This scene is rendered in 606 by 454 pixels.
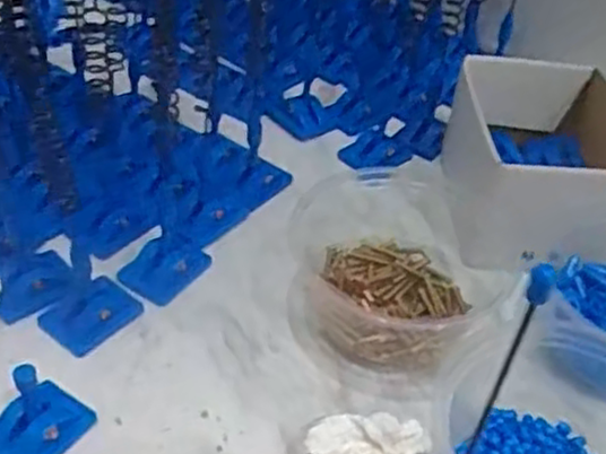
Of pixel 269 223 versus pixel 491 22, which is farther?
pixel 491 22

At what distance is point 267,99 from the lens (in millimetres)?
584

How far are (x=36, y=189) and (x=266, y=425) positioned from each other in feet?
0.679

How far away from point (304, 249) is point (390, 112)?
0.509 ft

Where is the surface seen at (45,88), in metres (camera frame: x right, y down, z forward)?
(-0.177, -0.096, 0.557)

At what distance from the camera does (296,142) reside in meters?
0.551

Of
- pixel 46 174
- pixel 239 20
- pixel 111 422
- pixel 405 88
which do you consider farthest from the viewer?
pixel 239 20

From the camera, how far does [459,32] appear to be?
0.599m

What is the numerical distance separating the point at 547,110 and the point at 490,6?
0.119 m

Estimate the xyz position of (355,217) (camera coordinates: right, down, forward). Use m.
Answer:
(0.033, -0.006, 0.497)

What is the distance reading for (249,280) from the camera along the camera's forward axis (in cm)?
45.5

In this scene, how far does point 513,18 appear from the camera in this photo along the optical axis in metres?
0.620

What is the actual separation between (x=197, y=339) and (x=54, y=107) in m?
0.215

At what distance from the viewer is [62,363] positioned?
16.00 inches

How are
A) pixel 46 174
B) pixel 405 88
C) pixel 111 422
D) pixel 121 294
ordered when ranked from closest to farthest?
pixel 111 422 → pixel 121 294 → pixel 46 174 → pixel 405 88

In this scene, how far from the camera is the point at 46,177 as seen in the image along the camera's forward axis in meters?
0.492

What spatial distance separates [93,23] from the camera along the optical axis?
0.643 metres

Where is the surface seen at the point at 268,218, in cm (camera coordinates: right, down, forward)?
(-2.1, -0.5, 49.7)

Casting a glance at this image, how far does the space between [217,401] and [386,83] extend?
30.3cm

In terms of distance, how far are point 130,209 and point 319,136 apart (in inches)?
5.84

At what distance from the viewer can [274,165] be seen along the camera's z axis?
0.523m

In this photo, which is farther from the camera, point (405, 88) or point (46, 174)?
point (405, 88)

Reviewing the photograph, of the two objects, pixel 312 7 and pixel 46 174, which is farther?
pixel 312 7
